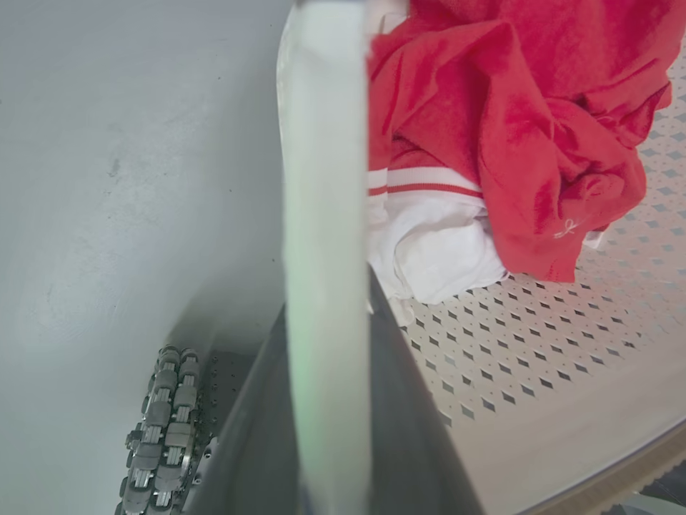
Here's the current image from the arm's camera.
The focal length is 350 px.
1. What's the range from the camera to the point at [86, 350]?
427 millimeters.
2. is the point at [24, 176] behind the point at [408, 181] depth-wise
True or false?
True.
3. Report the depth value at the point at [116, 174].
367 millimeters.
